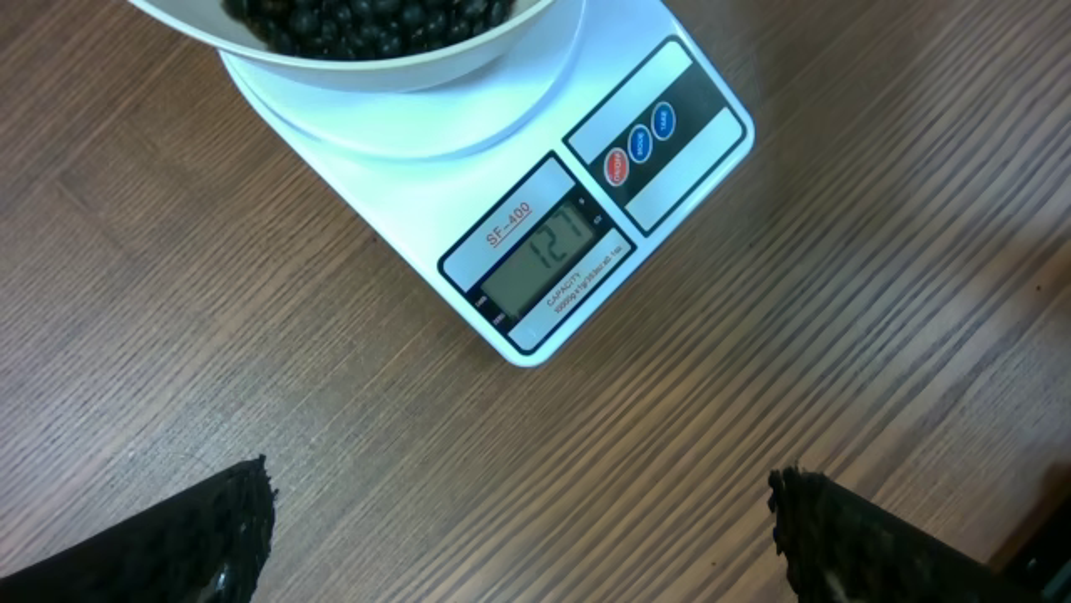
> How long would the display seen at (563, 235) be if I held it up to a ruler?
Best guess, 5.2 cm.
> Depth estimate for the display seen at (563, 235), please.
Its depth is about 22.8 cm.
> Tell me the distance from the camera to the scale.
It's 22.1 cm away.
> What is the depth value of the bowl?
I'd say 13.6 cm.
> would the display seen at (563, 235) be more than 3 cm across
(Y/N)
N.
